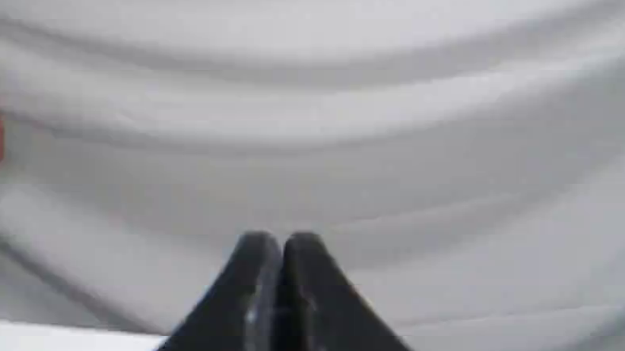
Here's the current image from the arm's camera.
Along the camera's viewing axis, the surface at (450,267) is 34 inches out.
Measured from the camera, the surface at (345,307) is 4 inches away.
The camera's distance to the surface at (116,347) comes out to 27 inches.
